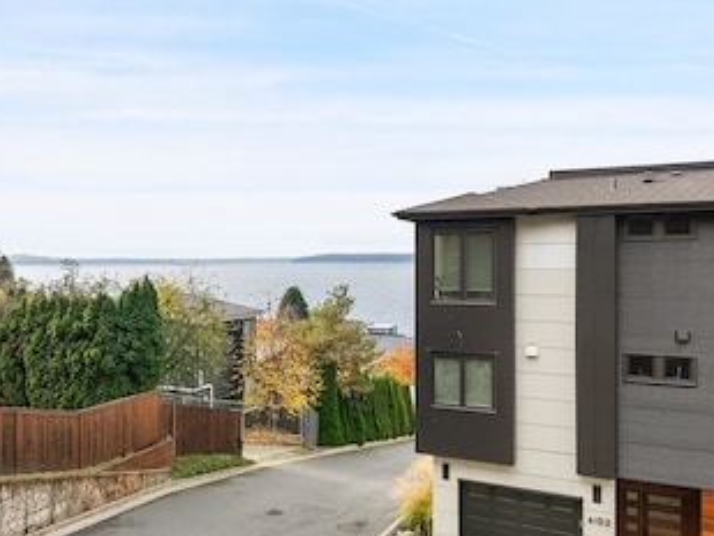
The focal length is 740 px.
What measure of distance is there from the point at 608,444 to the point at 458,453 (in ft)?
6.38

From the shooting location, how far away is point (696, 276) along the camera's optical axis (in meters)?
9.72

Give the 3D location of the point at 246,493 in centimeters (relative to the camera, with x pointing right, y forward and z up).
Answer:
(-203, 1304, -404)

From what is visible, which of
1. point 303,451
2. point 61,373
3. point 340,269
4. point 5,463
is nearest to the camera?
point 5,463

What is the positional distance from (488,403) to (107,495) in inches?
240

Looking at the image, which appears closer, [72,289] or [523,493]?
[523,493]

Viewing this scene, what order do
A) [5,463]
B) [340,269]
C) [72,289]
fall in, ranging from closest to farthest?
[5,463] → [72,289] → [340,269]

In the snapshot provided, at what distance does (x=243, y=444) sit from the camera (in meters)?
18.5

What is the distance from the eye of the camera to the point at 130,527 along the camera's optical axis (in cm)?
1032

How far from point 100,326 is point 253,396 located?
26.0 feet

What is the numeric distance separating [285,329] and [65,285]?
19.7 ft

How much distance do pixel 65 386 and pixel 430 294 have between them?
20.7ft

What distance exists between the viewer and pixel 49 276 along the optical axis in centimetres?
1926

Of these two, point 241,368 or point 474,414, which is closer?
point 474,414

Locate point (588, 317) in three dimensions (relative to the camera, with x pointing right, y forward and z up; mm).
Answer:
(2913, 10129, -649)

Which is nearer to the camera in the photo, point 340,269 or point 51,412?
point 51,412

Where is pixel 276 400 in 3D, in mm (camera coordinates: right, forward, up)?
(-2255, 19742, -3591)

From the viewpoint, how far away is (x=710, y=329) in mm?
9739

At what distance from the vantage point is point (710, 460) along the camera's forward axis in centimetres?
975

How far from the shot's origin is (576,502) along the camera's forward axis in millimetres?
10283

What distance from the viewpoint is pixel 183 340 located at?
17.3 meters

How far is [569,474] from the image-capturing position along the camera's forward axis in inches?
405

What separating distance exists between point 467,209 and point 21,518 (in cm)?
752
